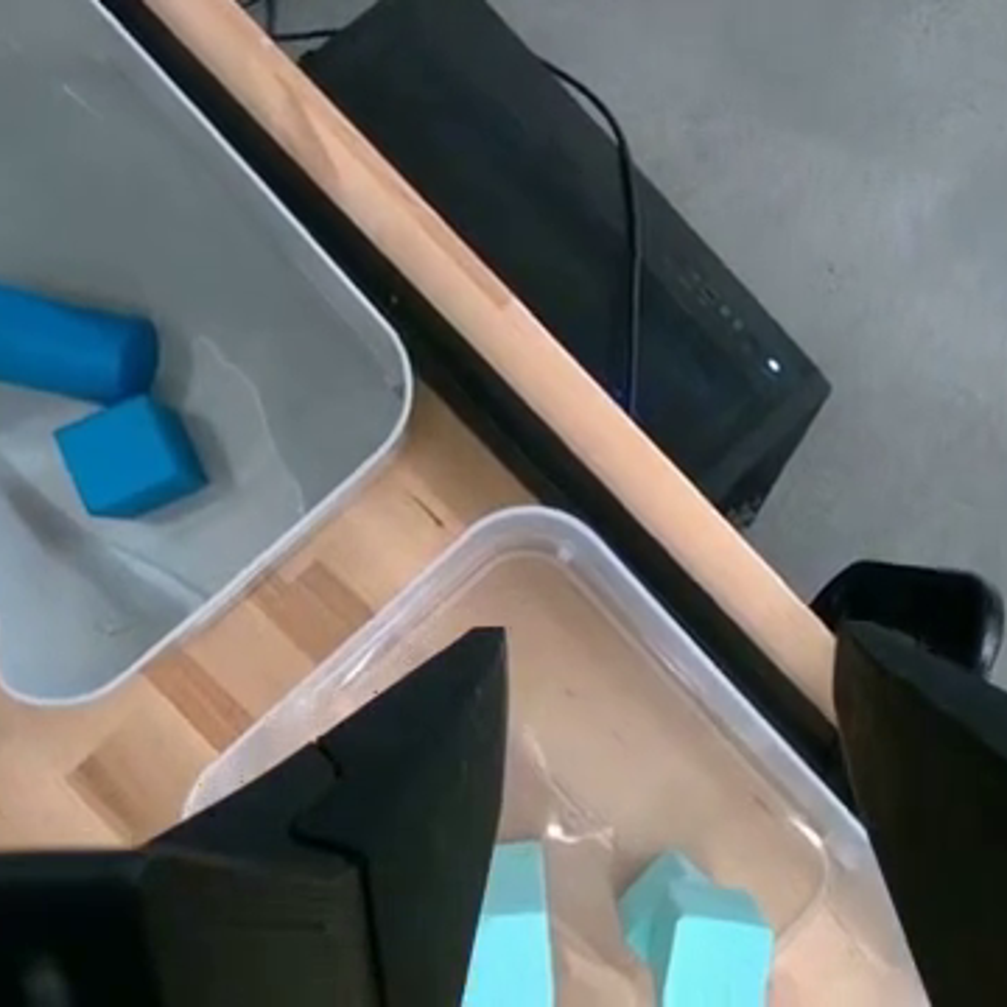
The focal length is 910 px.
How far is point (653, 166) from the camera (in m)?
1.196
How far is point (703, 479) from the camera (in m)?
0.695
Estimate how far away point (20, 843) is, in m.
0.312
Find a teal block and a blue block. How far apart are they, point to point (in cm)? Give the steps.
Teal block: at (700, 938), depth ≈ 26.5 cm
Blue block: at (4, 334), depth ≈ 28.6 cm
Difference across the image ≈ 28.4 cm
Depth difference = 28.6 - 26.5 = 2.1 cm
Total distance = √(difference across the image² + depth difference²) = √(28.4² + 2.1²) = 28.5 cm
